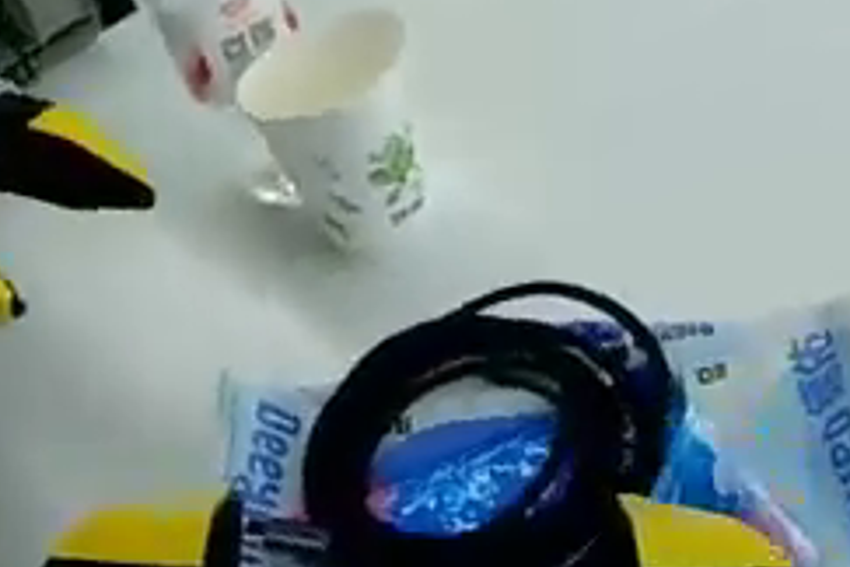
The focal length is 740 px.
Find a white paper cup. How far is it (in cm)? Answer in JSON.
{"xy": [320, 117], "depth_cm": 25.6}
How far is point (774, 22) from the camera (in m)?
0.366
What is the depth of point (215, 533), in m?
0.094
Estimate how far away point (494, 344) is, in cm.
24.0
